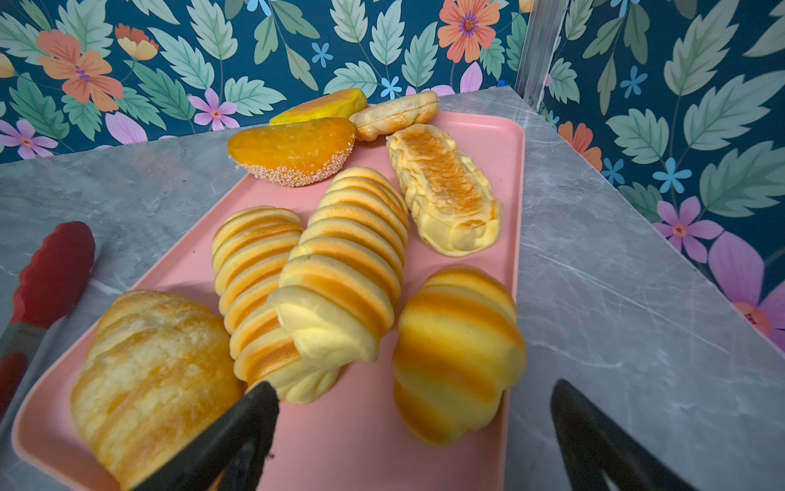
If a second camera were placed far out along the first camera's view direction, facing back at it, which object would it see as closer, the short striped loaf seen at x=459, y=353 or the doughnut seen at x=395, y=113?

the doughnut

Rejecting the object shown lower in the frame, which of the doughnut seen at x=395, y=113 or the short striped loaf seen at x=459, y=353 would be chosen?

the doughnut

If someone denied that the short striped loaf seen at x=459, y=353 is nearer the camera than the doughnut seen at x=395, y=113, would they be wrong or right?

wrong

